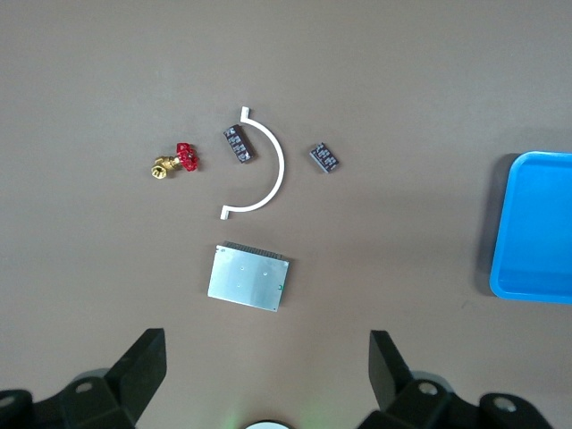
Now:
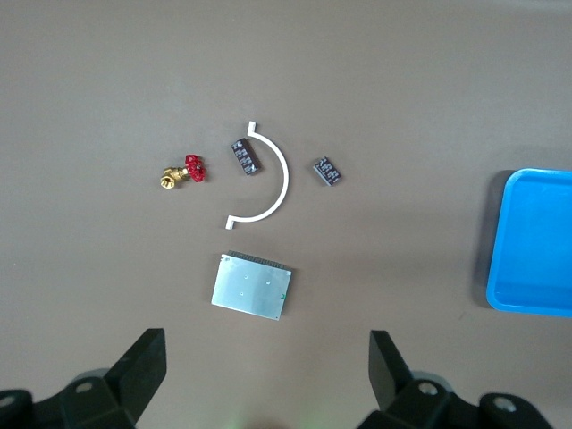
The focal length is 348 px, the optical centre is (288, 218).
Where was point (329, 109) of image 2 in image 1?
[325, 92]
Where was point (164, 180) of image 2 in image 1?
[155, 170]
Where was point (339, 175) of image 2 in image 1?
[336, 162]
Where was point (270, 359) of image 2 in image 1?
[269, 350]
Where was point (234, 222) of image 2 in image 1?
[229, 212]
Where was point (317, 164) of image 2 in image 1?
[314, 151]
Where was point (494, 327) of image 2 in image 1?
[497, 315]
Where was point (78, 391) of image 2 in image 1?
on the gripper
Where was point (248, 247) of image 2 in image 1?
[244, 237]
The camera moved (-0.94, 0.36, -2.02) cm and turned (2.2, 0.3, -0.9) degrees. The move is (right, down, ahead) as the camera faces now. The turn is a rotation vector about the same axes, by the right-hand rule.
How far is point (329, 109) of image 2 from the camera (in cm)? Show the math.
Same point in image 1: (325, 92)
Lens distortion: small
With the camera's turn undone = (325, 92) rotated by (-2.2, -0.3, 0.9) degrees = (325, 108)
Disparity in x = 325 - 329 = -4 px, too small to triangulate
Estimated depth: about 62.1 cm
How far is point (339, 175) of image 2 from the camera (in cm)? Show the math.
Same point in image 1: (336, 162)
Lens distortion: small
With the camera's turn undone = (336, 162) rotated by (-2.2, -0.3, 0.9) degrees = (335, 176)
Disparity in x = 335 - 339 = -4 px, too small to triangulate
Estimated depth: about 61.1 cm
